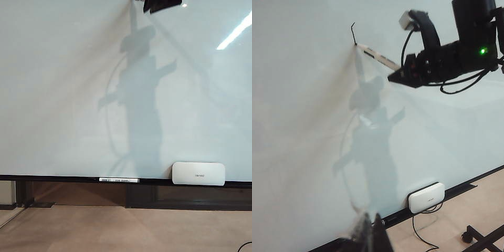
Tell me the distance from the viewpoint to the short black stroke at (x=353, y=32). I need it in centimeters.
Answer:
About 50.9cm.
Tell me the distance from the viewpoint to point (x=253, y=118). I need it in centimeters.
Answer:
About 47.4cm.
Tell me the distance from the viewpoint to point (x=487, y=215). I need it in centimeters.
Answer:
About 156.2cm.
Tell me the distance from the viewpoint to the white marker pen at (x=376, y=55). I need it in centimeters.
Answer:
About 51.8cm.
